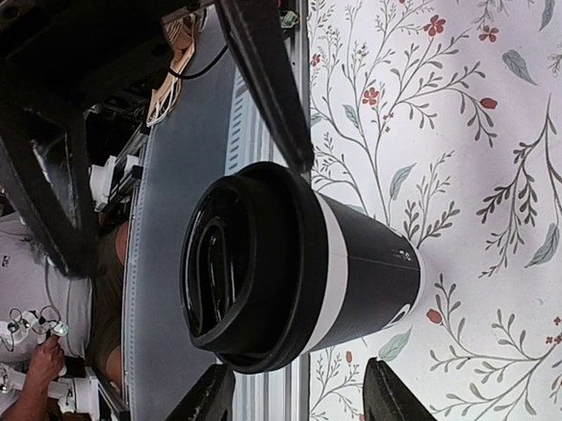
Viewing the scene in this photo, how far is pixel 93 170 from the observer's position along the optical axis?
890mm

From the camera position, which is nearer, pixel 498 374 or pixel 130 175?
pixel 498 374

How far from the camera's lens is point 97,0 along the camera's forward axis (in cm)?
7.5

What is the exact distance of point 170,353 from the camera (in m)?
0.423

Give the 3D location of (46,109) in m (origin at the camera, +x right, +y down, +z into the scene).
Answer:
(-0.083, -0.036, 0.092)

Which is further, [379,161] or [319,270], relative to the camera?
[379,161]

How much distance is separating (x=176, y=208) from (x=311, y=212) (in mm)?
417

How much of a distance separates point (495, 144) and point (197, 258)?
17.1 centimetres

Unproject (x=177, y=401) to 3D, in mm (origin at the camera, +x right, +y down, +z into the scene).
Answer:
(-147, 266, 391)

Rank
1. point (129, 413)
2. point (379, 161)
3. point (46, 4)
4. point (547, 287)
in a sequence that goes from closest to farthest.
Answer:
1. point (46, 4)
2. point (547, 287)
3. point (379, 161)
4. point (129, 413)

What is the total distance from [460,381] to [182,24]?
72.8 centimetres

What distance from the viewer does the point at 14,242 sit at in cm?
86.6

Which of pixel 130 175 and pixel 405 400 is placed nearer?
pixel 405 400

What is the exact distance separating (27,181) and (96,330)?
982mm

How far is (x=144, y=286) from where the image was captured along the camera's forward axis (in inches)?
21.56

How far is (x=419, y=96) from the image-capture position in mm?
205

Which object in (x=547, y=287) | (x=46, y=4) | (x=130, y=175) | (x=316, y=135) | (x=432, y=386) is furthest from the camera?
(x=130, y=175)

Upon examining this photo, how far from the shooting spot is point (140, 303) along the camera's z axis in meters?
0.556

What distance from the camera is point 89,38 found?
9.2 centimetres

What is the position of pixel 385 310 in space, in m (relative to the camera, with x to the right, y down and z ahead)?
(0.049, 0.047, 0.143)

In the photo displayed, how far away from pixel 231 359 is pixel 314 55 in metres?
0.287

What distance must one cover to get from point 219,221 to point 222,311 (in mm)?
34

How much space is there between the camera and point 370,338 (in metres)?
0.200
